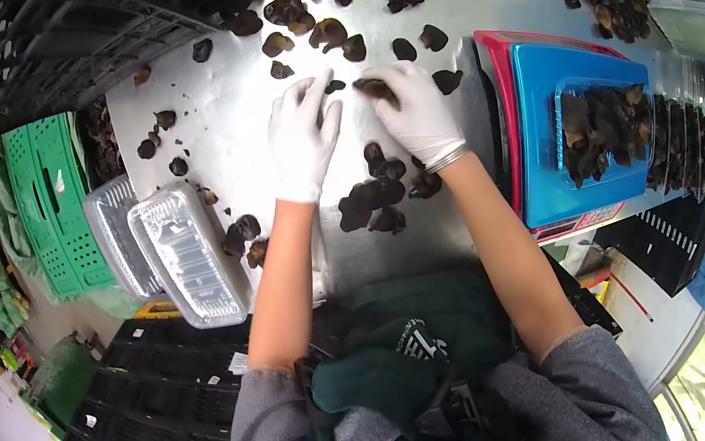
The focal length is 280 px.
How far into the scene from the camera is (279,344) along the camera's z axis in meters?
0.292

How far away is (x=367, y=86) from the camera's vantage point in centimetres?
30.9

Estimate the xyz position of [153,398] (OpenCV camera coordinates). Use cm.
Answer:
(-89.8, 76.3, 83.7)

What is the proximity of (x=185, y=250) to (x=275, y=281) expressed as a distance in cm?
18.6

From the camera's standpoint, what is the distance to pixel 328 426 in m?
0.197

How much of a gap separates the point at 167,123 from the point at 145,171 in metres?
0.101

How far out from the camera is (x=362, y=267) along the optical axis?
44.7 centimetres

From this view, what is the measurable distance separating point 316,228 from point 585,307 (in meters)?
0.825

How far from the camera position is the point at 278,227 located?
1.066 feet

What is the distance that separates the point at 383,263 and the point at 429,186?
0.145 m

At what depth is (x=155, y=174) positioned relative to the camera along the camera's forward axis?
1.191ft

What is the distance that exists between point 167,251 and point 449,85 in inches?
19.01

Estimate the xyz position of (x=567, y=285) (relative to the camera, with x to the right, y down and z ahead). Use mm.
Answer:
(687, 195, 697)

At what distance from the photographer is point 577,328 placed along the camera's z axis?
7.98 inches

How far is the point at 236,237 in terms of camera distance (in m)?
0.397

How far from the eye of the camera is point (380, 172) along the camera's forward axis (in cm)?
36.0

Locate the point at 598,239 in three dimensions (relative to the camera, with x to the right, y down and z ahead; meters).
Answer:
(1.528, 0.081, 1.262)

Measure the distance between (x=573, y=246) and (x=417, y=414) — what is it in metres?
1.798
